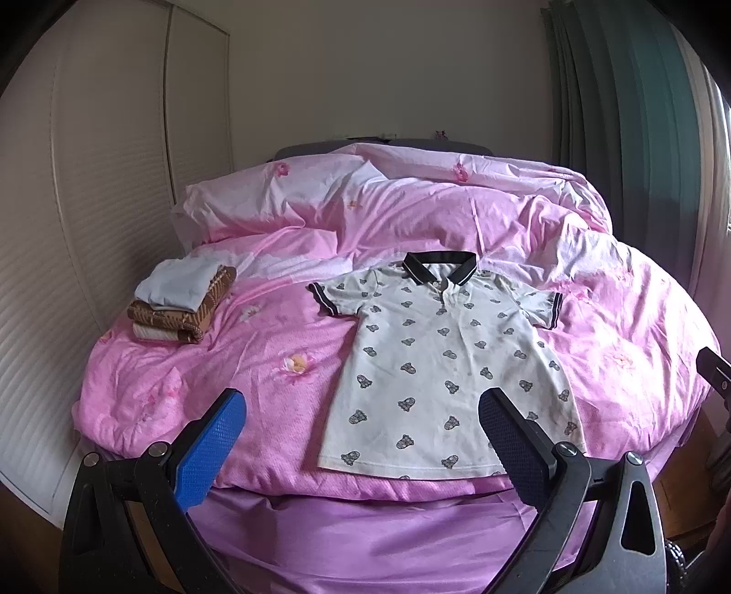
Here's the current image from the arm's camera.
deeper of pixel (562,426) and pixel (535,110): Pixel (535,110).
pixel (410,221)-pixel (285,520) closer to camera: Pixel (285,520).
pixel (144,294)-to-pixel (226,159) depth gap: 1584 millimeters.
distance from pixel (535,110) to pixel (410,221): 2381 millimeters.
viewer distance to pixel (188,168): 1518 millimeters.
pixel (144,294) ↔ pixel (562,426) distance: 773 millimeters.
